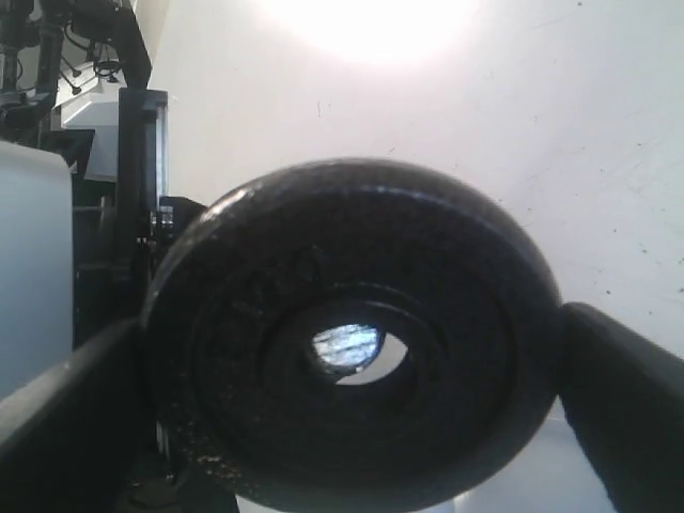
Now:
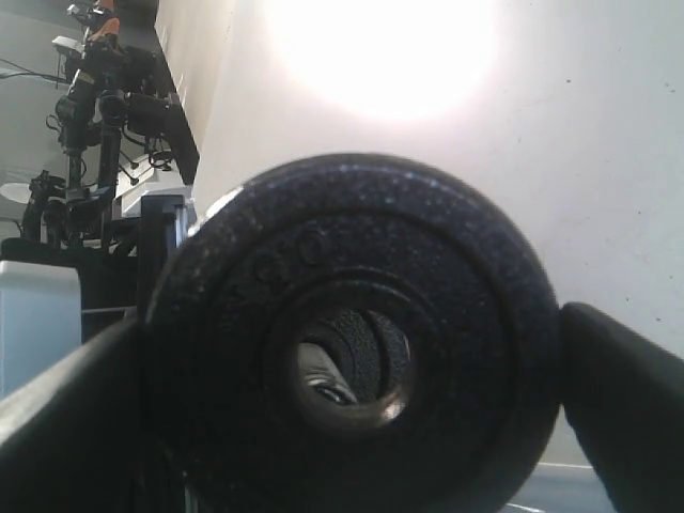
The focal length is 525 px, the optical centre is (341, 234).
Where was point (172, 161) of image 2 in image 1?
[119, 72]
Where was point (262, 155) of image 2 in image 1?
[226, 69]
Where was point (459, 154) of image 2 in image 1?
[450, 77]
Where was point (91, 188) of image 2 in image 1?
[28, 93]
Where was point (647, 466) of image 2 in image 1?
on the gripper
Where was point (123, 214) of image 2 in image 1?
[63, 125]
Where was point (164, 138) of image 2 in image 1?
[111, 44]
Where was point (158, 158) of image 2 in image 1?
[103, 67]
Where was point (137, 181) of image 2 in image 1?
[79, 90]
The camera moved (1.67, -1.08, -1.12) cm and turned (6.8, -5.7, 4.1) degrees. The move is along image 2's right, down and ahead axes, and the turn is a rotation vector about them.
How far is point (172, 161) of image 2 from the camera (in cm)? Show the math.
Match in image 1: (119, 72)
Lens distortion: small
Without the rotation = (119, 72) rotated by (-6.8, 5.7, -4.1) degrees = (175, 156)
Disparity in y = 156 - 161 = -5 px, too small to triangulate
Depth by eye ~ 163.8 cm
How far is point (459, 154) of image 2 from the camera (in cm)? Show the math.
Match in image 1: (450, 77)
Lens distortion: small
Without the rotation = (450, 77) rotated by (-6.8, 5.7, -4.1) degrees = (492, 131)
Disparity in x = 492 - 459 = 33 px
Pixels from centre = 492 - 341 = 151 px
Depth = (focal length * move right - pixels from centre * move ahead) / disparity = (525 * 1.67 - 151 * (-1.12)) / 33 = (876.75 - (-169.12)) / 33 = 1045.87 / 33 = 31.7 cm
